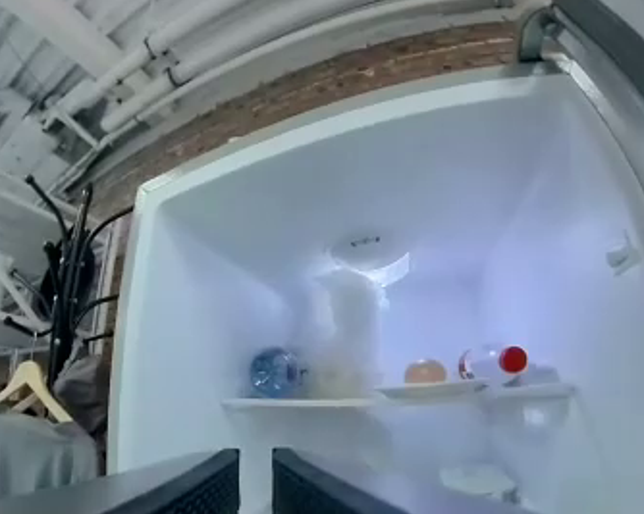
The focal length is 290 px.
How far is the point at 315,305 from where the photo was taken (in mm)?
444

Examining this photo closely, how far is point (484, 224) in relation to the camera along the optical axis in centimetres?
38.6

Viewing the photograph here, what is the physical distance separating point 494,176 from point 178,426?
1.414 ft

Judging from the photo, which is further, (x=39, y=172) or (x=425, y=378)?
(x=39, y=172)

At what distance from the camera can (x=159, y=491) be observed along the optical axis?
0.05 metres

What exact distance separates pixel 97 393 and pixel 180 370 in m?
0.33

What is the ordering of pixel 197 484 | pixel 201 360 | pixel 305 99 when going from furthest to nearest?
pixel 305 99 → pixel 201 360 → pixel 197 484

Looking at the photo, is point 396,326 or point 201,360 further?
point 396,326

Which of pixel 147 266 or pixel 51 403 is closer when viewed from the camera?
pixel 147 266

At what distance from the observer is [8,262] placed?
68.8cm

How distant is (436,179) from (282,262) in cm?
24.7

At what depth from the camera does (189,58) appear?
3.542 ft

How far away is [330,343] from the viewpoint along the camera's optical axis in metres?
0.43

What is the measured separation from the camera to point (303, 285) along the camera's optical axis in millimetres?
540

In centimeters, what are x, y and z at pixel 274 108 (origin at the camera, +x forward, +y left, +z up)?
(118.5, 17.4, 62.5)

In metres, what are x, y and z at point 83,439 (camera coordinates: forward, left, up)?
(0.324, 0.399, -0.304)

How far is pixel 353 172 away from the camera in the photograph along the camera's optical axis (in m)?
0.29

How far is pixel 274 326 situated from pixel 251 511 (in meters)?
0.33

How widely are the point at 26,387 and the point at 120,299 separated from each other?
1.507 feet

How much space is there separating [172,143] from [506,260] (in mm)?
1492

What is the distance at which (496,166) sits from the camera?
28.9 cm

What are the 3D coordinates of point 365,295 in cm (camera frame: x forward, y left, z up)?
(43.0, -6.4, -5.5)

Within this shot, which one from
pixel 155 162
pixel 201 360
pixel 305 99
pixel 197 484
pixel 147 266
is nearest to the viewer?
pixel 197 484
